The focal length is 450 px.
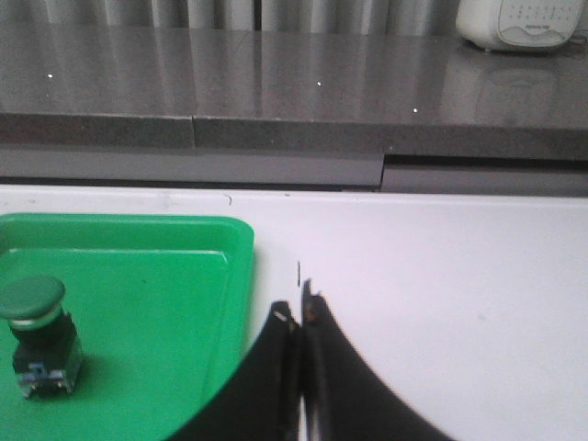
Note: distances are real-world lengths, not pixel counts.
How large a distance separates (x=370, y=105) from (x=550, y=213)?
24.7 cm

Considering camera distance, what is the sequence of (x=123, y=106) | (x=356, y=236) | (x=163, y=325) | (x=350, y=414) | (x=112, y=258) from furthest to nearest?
(x=123, y=106) > (x=356, y=236) > (x=112, y=258) > (x=163, y=325) > (x=350, y=414)

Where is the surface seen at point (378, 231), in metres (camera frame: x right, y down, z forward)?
(0.095, 0.023, 0.488)

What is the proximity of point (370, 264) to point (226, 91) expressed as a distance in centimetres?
31.3

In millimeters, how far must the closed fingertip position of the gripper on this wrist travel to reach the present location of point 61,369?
229

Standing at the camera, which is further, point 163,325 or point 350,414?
point 163,325

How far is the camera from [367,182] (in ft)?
1.87

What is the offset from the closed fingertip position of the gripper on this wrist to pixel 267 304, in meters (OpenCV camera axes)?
(-0.023, 0.048, 0.265)

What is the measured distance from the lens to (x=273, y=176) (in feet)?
1.85

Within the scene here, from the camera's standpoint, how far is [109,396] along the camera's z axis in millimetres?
295

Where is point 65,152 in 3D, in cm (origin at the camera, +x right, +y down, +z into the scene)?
(-27.0, -6.8, 54.6)

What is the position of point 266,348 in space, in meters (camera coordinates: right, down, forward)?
(-0.005, 0.027, 0.087)

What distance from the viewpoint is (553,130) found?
51.3cm

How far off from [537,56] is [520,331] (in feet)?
2.25

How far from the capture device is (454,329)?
0.36 metres

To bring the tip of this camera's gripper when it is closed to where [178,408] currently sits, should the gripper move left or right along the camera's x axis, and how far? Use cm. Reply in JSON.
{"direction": "left", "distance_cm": 7.4}

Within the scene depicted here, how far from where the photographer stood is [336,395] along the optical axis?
2.83 inches

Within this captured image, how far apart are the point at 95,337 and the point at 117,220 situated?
12.6cm

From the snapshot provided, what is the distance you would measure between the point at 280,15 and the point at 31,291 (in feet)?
3.07

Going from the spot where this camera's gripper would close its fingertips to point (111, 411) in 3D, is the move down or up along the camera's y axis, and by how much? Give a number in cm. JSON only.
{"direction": "down", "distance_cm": 9.4}

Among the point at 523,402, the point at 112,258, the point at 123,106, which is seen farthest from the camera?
the point at 123,106

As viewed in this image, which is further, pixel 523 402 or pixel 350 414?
pixel 523 402

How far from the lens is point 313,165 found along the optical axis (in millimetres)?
556

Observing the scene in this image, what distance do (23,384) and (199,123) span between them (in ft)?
1.04

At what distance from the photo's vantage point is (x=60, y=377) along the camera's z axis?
11.14 inches

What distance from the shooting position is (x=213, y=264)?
16.76 inches

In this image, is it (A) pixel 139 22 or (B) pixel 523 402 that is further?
(A) pixel 139 22
